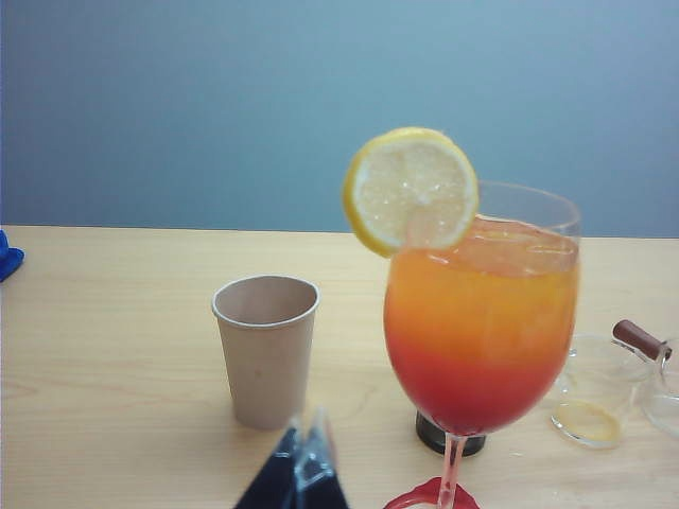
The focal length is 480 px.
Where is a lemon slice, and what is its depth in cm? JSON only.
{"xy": [408, 174], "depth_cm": 18.2}
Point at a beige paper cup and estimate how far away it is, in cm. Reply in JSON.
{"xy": [265, 312], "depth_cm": 37.0}
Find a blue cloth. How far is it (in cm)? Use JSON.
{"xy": [11, 255], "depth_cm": 56.9}
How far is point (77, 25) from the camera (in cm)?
61.7
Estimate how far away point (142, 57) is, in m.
0.635
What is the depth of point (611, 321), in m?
0.514
